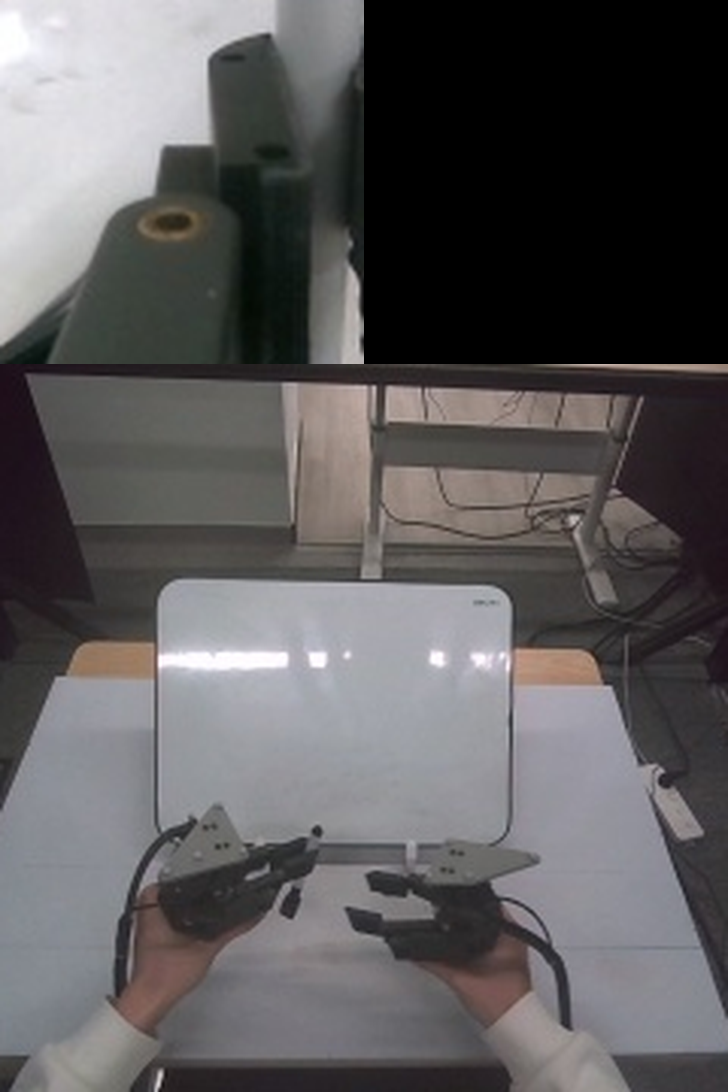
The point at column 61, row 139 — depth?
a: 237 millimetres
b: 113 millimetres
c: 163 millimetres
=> a
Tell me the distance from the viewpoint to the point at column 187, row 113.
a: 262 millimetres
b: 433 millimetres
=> a
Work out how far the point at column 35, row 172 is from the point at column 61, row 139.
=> 13 millimetres.
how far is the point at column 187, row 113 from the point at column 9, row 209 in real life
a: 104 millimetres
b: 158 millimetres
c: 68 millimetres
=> c
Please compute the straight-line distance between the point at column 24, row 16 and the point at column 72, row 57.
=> 18 millimetres.
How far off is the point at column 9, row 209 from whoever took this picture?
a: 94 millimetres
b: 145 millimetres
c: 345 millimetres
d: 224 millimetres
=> d
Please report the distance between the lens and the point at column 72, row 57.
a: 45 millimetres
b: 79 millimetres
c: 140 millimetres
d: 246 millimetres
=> d
